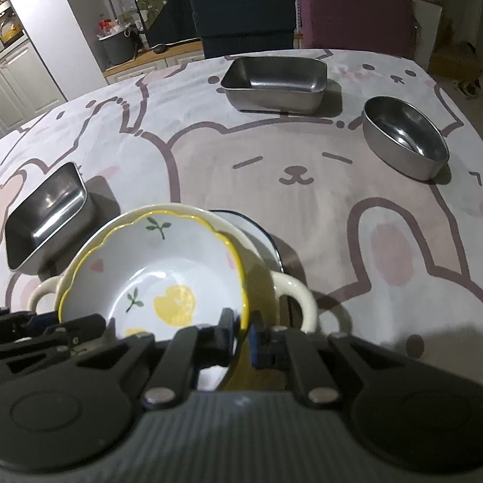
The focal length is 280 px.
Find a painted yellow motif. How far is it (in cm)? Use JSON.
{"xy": [174, 309], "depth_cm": 18.0}
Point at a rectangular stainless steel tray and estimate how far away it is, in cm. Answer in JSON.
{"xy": [267, 91], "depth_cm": 29.7}
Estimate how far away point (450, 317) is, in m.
0.199
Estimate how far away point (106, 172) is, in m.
0.335
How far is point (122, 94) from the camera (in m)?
0.425
